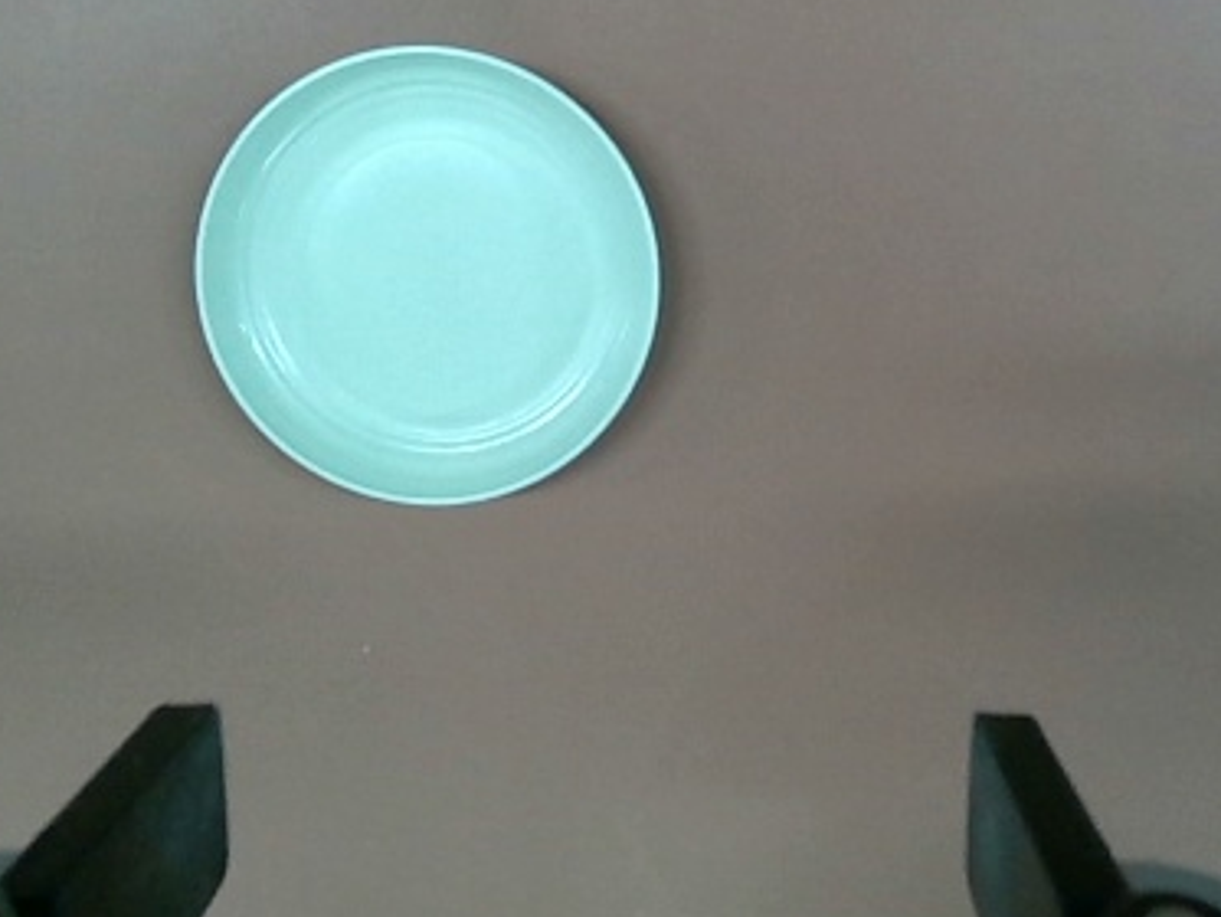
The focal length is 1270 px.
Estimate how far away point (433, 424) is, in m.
0.572
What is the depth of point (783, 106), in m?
0.558
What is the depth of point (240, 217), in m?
0.546
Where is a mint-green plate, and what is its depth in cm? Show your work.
Position in the image: (430, 276)
Opposite edges: (262, 110), (593, 441)
Span in the image = √((593 - 262)² + (441 - 110)²) = 468 px
Real span ≈ 20.0 cm
Distance = focal length × real span / span in the image = 1270 × 20.0 / 468 = 54.3 cm
